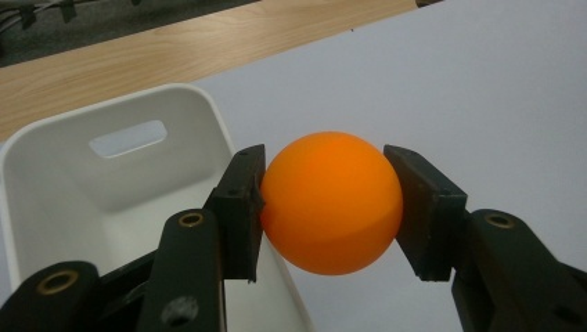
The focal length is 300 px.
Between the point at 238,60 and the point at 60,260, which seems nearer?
the point at 60,260

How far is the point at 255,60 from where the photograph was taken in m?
0.330

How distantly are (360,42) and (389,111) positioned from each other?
0.092 meters

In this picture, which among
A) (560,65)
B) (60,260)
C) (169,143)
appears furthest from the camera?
(560,65)

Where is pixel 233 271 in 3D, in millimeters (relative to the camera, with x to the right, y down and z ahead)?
(-16, 29, 82)

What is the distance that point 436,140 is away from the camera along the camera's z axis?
28.0 cm

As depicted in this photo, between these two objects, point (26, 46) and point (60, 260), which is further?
point (26, 46)

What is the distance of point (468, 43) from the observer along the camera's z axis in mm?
340

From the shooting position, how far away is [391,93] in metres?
0.299

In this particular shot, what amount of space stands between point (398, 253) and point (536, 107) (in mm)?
228

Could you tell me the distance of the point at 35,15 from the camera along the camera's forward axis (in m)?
1.334

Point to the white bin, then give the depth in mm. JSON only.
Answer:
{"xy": [83, 187], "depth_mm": 187}

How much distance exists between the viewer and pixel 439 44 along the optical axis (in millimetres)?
335

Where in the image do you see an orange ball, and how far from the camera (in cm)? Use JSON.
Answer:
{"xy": [331, 201], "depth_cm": 8.0}

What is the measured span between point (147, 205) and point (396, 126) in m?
0.225

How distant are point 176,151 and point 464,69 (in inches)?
11.98

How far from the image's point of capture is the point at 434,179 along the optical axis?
3.18 inches

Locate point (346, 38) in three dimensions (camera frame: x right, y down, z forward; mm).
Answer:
(58, -140, 326)

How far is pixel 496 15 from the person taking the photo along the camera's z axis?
0.364m
